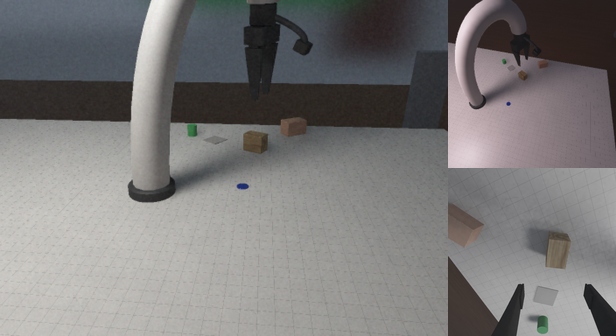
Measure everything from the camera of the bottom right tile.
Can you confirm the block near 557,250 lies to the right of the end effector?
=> yep
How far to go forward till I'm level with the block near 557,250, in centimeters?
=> 8.8 centimeters more.
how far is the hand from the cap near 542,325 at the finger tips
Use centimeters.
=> Estimated at 22.0 centimeters.
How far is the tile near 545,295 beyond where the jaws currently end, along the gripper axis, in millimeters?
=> 132 millimeters more.
